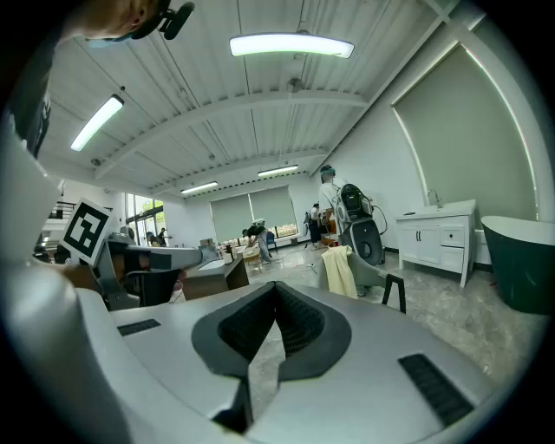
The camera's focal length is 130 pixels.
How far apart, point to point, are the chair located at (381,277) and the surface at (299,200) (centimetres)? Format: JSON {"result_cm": 455.2}
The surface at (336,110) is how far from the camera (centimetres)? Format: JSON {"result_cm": 202.6}
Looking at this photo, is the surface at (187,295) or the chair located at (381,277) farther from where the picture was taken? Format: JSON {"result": "surface at (187,295)"}
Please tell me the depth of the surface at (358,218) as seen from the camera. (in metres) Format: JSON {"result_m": 1.346}
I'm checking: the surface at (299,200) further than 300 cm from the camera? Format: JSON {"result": true}
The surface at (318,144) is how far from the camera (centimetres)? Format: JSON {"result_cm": 328.0}
